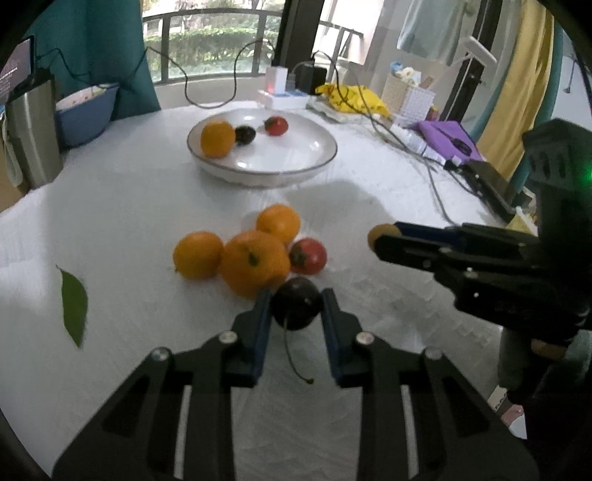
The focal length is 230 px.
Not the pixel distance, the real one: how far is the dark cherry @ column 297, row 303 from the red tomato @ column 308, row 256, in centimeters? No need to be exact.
5 centimeters
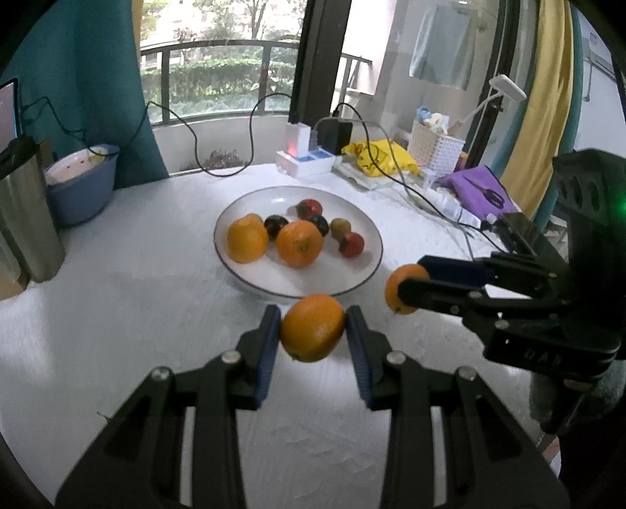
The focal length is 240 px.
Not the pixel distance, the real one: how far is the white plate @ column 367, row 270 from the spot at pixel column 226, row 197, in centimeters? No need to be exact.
22 centimeters
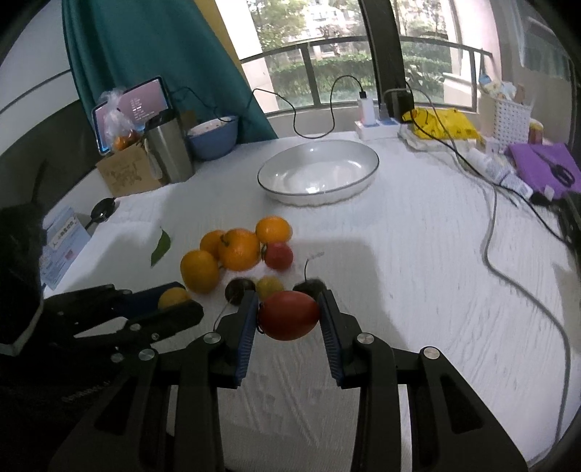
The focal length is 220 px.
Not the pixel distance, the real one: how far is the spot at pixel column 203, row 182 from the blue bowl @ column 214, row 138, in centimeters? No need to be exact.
12 centimeters
